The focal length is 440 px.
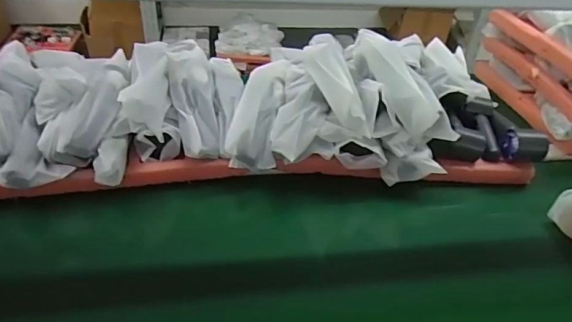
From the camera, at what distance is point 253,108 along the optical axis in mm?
687

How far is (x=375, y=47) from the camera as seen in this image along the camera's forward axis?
71.1 cm

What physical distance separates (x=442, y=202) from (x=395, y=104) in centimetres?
20.4

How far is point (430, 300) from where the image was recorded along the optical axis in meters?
0.750

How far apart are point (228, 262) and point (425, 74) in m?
0.515

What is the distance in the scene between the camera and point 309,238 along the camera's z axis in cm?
81.0

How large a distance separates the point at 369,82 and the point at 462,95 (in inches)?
7.70

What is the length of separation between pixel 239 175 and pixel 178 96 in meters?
0.157

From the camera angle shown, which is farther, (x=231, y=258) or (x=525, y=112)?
(x=525, y=112)

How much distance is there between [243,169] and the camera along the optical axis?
2.279ft

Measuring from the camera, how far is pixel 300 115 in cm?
67.5

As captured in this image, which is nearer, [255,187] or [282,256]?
[255,187]

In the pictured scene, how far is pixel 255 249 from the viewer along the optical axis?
81.5 cm

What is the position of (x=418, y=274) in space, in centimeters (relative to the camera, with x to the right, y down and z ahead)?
(22.8, 19.5, 76.0)

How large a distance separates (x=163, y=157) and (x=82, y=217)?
156 millimetres

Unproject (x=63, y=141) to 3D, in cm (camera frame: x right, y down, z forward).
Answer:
(-31.7, -2.8, 63.1)

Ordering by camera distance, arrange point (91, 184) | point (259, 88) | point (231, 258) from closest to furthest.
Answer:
point (91, 184)
point (259, 88)
point (231, 258)

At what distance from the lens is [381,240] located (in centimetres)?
81.9

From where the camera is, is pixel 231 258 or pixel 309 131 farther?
pixel 231 258

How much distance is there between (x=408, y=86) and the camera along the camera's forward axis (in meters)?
0.668

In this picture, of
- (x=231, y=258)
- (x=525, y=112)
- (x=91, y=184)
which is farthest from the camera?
(x=525, y=112)

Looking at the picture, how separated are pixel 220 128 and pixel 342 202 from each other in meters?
0.249

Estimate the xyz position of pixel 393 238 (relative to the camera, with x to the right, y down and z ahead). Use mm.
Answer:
(192, 139, 790)
